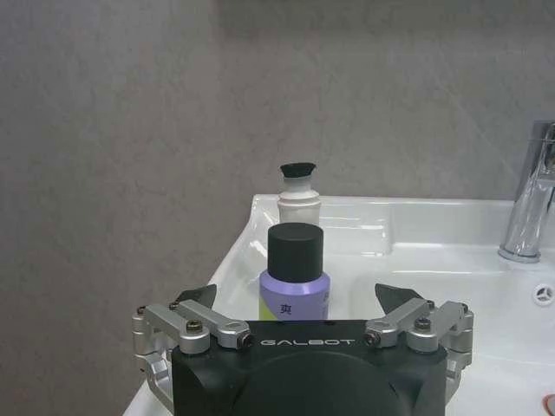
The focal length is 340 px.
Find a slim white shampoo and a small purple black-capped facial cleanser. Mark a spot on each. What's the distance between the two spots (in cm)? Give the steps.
Slim white shampoo: at (297, 198), depth ≈ 29.5 cm
Small purple black-capped facial cleanser: at (294, 276), depth ≈ 19.7 cm
Offset across the image ≈ 5.0 cm
Depth offset = 29.5 - 19.7 = 9.8 cm
Distance = √(offset across the image² + depth offset²) = √(5.0² + 9.8²) = 11.0 cm
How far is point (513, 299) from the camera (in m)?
0.44
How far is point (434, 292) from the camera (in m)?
0.44
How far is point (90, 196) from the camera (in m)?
0.60
